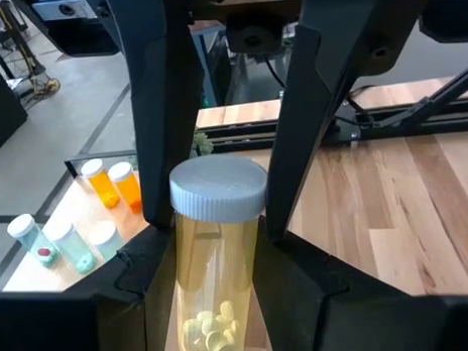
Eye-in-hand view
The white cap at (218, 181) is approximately 2.5 cm in width.
